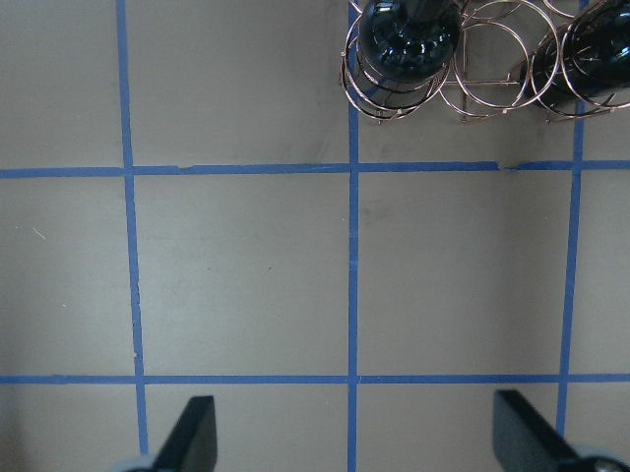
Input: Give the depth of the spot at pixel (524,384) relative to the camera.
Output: 514 mm
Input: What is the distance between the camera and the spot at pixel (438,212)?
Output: 492 mm
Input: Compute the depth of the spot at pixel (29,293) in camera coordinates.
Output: 512 mm
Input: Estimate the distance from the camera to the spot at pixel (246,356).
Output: 517 mm
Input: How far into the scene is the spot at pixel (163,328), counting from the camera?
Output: 515 mm
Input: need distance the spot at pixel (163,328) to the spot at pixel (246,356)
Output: 99 mm
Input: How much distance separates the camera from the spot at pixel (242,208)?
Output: 496 mm
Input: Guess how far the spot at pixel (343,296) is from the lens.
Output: 506 mm
